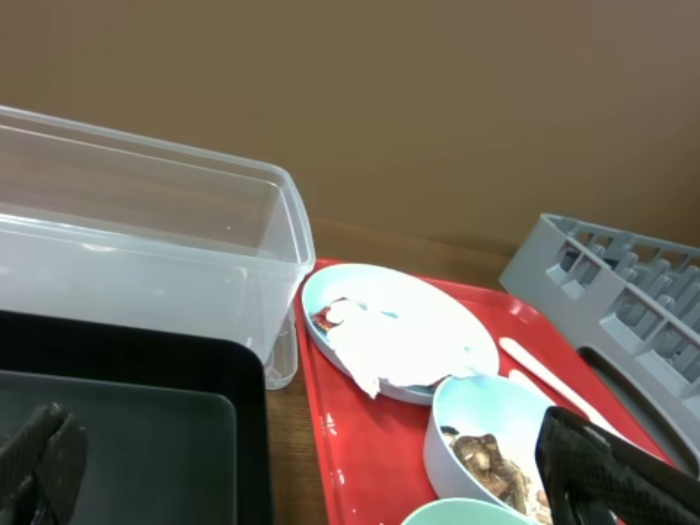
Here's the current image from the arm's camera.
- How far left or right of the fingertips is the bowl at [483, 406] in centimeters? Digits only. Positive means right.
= +12.8
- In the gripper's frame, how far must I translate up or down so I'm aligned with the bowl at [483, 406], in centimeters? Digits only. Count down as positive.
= +17.7
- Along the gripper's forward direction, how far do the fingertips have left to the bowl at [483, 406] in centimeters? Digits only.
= 19.8
